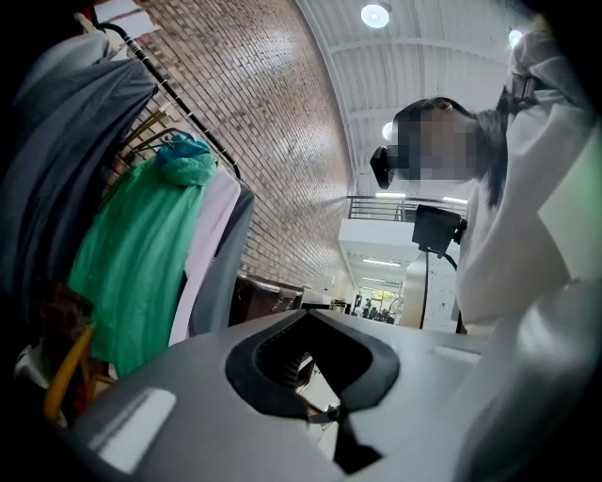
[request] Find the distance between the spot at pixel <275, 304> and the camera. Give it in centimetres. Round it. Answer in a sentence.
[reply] In this image, the depth of the spot at pixel <275, 304> is roughly 55 centimetres.
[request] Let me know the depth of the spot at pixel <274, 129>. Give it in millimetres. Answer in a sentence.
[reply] Relative to the camera, the spot at pixel <274, 129> sits at a depth of 1071 millimetres.
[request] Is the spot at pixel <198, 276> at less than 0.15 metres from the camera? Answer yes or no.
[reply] no
